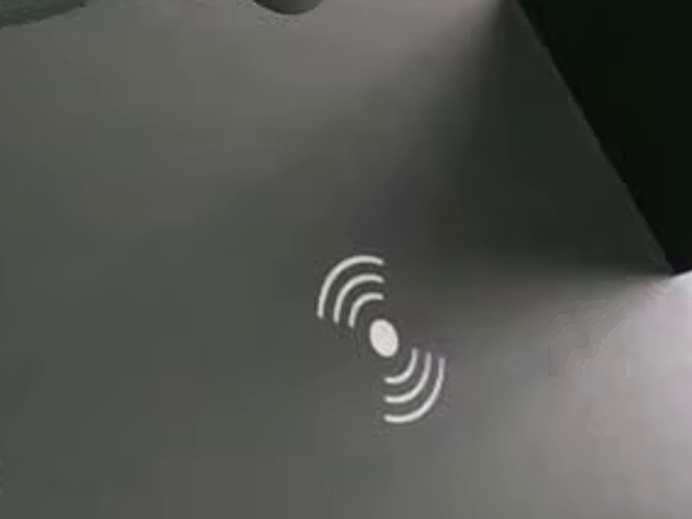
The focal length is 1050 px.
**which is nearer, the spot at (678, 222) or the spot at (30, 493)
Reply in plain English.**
the spot at (30, 493)

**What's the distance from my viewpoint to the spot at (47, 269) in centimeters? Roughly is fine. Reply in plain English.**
24 cm or so.

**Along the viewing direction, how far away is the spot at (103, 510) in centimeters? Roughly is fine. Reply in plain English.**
It's 23 cm away.

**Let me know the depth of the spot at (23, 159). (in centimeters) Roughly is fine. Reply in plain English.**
Somewhere near 25 cm.

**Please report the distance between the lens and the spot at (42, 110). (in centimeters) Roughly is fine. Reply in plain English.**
I'd estimate 26 cm.

